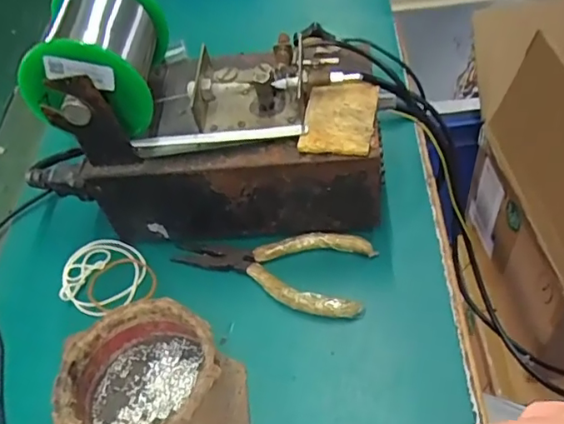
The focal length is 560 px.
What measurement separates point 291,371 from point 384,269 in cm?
9.0

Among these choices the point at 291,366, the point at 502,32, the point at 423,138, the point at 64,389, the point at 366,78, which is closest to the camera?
the point at 64,389

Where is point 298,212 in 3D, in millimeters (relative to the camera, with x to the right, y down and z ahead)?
(11, 1, 362)

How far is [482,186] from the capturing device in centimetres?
87.4

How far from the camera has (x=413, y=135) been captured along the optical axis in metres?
0.432

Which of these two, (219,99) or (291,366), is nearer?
(291,366)

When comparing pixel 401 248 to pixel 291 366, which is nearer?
pixel 291 366

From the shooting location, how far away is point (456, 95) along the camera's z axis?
1.036 meters

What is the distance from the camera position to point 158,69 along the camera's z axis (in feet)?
1.315

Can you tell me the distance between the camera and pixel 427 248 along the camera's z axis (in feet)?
1.198

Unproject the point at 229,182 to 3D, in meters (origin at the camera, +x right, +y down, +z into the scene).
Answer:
(-0.031, -0.017, 0.342)

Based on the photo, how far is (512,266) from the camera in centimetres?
78.2

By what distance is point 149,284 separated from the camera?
1.225ft

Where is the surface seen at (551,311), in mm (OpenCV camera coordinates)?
(339, 125, 674)

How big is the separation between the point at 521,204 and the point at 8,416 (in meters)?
0.647

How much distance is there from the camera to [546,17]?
2.997ft

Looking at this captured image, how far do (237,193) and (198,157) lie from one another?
0.032m

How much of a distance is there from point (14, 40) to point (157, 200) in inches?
14.08

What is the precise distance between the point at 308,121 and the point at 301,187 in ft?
0.131

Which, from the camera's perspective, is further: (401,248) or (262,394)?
(401,248)

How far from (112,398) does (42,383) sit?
4.8 cm

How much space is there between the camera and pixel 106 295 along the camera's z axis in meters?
0.368

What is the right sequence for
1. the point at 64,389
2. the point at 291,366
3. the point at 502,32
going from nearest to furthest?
the point at 64,389 → the point at 291,366 → the point at 502,32
